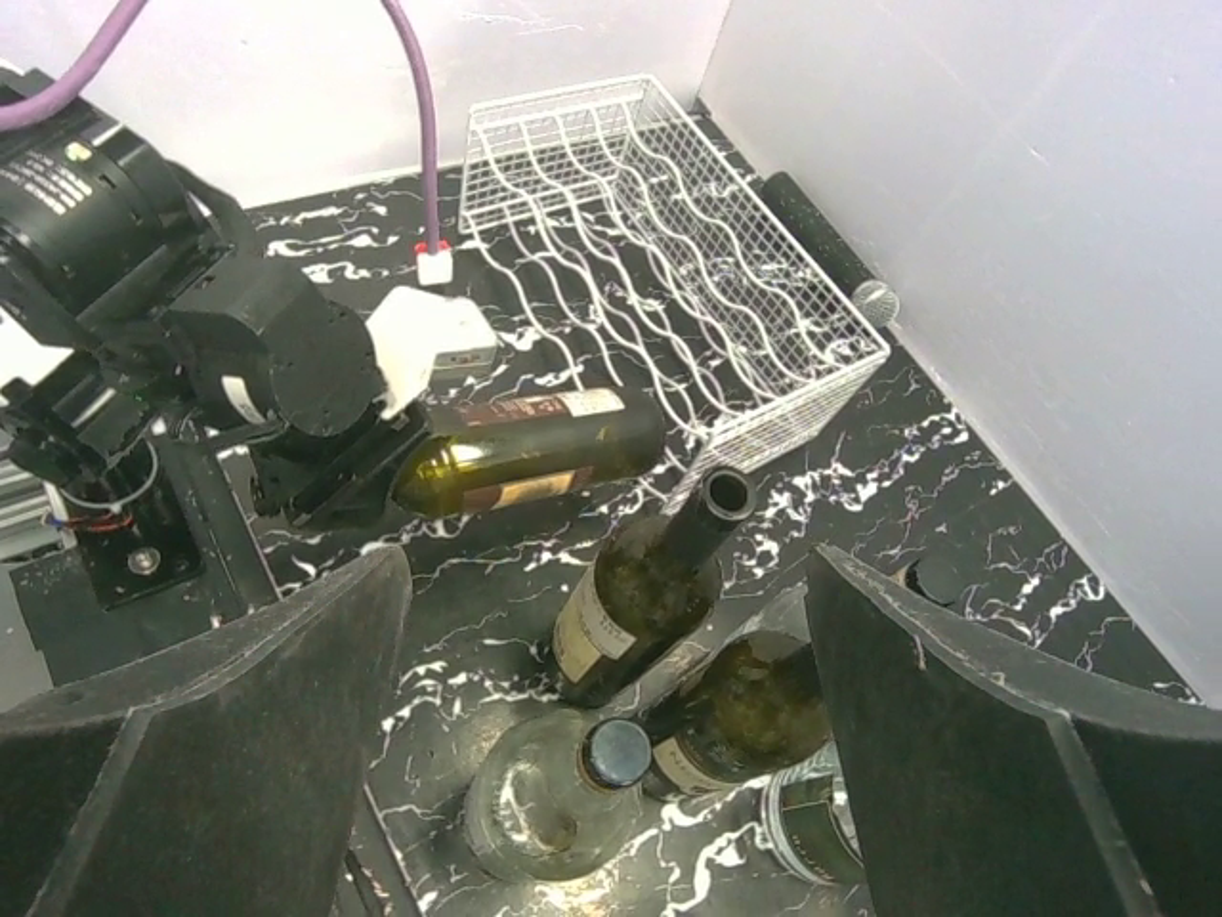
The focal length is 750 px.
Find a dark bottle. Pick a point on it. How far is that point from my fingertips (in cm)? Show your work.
Where the fingertips would meet: at (604, 566), depth ≈ 14.9 cm
Dark bottle: at (745, 717), depth ≈ 39.4 cm
Forward = object depth - fingertip depth = 39.4 - 14.9 = 24.5 cm
Right of the fingertips ≈ 7.2 cm
Down from the fingertips ≈ 11.2 cm
Total distance = sqrt(forward^2 + right^2 + down^2) = sqrt(24.5^2 + 7.2^2 + 11.2^2) = 27.9 cm
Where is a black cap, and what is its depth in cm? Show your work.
Pixel: (617, 753)
Edge pixels: (616, 719), (616, 788)
Apparent size = 788 - 719 = 69 px
Real size ≈ 2.7 cm
Distance = focal length * real size / apparent size = 750 * 2.7 / 69 = 29.3 cm
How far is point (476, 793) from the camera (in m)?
0.423
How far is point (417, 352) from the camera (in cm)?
38.7
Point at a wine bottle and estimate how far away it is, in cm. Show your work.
Pixel: (516, 449)
Edge pixels: (519, 397), (533, 500)
Apparent size = sqrt((533 - 519)^2 + (500 - 397)^2) = 104 px
Real size ≈ 7.2 cm
Distance = focal length * real size / apparent size = 750 * 7.2 / 104 = 51.9 cm
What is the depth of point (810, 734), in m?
0.390
